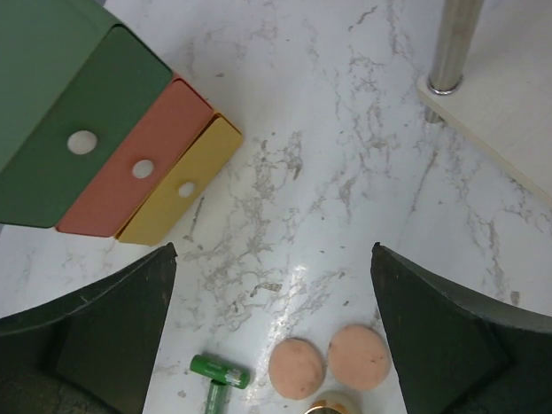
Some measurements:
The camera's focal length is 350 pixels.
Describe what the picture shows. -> Two dark gripper fingers reach over a marbled white surface holding green, red and yellow panels with white knobs, two round tan pieces, a green object and part of a white stand with a metal post.
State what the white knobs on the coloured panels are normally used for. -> They are normally used as handles for pulling something open.
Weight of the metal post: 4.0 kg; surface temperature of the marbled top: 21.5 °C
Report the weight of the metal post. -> The metal post weighs 4.0 kg.
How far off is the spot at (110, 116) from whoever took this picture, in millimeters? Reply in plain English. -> The spot at (110, 116) lies at roughly 287 millimeters from the camera.
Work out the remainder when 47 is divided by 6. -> The remainder is 5.
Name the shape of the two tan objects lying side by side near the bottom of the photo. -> Round, like flat discs.
